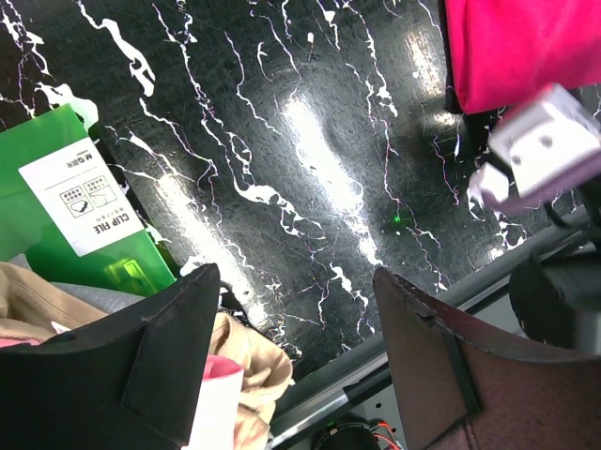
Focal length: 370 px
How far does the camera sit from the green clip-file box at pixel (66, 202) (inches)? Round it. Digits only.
10
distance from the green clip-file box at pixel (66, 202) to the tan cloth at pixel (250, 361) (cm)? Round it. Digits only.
18
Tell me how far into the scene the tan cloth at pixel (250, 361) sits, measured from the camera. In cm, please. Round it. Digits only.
30
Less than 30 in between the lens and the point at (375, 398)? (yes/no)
Yes.
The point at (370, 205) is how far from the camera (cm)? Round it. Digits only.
31
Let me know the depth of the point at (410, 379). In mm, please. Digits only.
104
